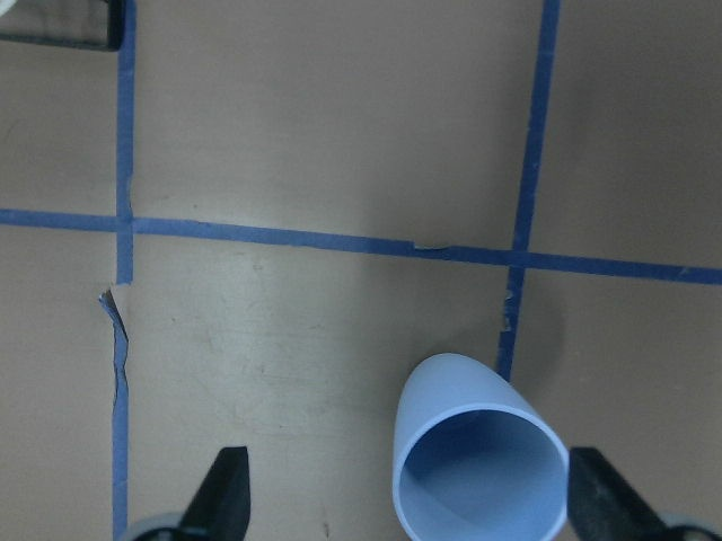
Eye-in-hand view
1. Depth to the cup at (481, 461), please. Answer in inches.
11.9
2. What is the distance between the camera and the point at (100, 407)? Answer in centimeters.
33.3
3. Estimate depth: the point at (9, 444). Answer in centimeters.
33.8
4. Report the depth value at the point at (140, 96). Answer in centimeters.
30.1
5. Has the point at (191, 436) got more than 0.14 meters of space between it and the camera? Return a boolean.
true
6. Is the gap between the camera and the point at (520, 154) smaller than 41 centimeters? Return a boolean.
true
